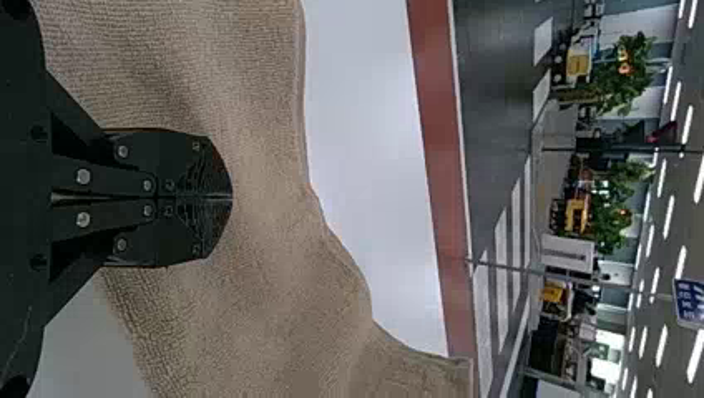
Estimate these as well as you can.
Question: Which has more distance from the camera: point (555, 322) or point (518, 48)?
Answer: Point (555, 322).

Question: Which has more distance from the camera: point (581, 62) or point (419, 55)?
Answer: Point (581, 62).

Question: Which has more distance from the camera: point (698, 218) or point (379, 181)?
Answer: Point (698, 218).

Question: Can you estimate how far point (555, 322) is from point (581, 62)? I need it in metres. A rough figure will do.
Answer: 5.8 meters.

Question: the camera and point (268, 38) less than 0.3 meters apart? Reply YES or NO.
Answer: YES.

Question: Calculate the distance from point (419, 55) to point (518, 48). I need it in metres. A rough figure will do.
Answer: 3.3 meters.

